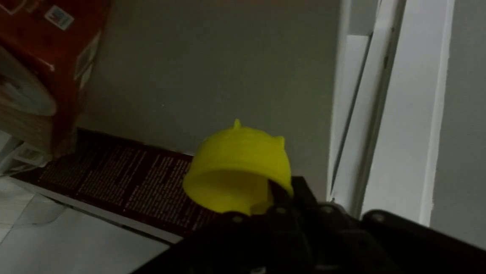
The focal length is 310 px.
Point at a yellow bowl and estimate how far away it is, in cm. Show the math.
Location: (239, 145)
Opposite edges: (195, 154), (293, 191)
Apparent size = √((293 − 195)² + (191 − 154)²) = 105 px
Actual size ≈ 5.2 cm
Depth = focal length × actual size ÷ apparent size = 310 × 5.2 ÷ 105 = 15.4 cm
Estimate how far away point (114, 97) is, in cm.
25.9
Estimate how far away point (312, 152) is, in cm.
22.4
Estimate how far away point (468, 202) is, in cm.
31.6
